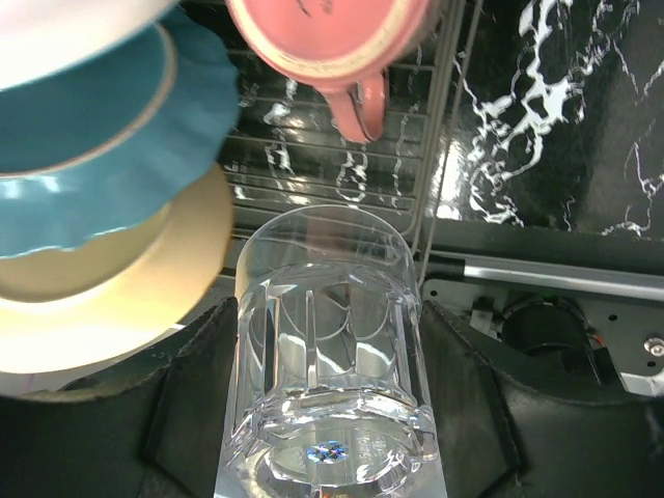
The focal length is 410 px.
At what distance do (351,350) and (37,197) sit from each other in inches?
7.02

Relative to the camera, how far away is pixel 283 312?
0.130m

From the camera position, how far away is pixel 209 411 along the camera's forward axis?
0.332 feet

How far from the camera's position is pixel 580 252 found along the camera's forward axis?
317mm

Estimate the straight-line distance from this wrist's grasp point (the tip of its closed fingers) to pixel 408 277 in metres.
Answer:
0.031

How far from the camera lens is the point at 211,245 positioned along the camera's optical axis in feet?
0.872

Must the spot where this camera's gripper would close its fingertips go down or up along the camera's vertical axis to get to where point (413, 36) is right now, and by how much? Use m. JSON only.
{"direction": "up", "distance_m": 0.109}

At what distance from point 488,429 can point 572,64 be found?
267 mm

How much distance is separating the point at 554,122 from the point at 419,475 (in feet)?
0.834

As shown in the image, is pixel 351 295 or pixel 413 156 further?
pixel 413 156

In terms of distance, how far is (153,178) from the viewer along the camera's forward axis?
211mm

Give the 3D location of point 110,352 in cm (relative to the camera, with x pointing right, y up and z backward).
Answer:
(-13.3, -5.8, -23.7)

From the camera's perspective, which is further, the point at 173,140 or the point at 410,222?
the point at 410,222

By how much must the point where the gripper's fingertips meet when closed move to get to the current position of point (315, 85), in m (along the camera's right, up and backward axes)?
(-0.007, 0.093, -0.028)

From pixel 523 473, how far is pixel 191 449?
68mm

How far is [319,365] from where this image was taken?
11.6 cm

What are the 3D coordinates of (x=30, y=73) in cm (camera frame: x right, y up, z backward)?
(-12.9, 7.6, -16.9)

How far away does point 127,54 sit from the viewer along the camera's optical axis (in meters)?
0.233

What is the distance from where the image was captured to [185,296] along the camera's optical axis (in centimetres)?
24.5

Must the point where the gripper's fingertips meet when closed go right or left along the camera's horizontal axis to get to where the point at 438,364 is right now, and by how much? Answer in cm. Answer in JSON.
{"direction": "right", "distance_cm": 3.2}

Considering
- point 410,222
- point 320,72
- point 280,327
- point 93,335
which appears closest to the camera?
point 280,327

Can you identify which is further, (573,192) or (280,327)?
(573,192)

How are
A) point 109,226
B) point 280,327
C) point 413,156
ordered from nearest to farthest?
1. point 280,327
2. point 109,226
3. point 413,156

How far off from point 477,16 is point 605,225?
176mm

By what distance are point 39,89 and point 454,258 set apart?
30.7 cm

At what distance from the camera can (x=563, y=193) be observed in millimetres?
296

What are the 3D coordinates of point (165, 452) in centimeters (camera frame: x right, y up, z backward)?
(-3.2, -3.8, -7.6)
